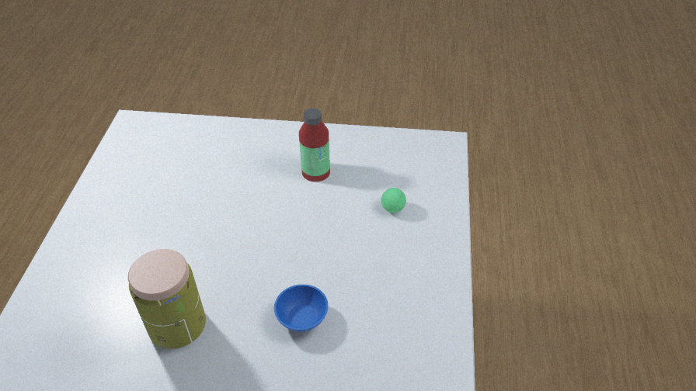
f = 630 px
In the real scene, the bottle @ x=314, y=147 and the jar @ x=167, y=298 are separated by 0.380 meters, point to point.
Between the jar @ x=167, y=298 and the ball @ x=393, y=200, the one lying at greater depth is the ball.
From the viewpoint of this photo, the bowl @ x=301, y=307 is 0.952 meters away.
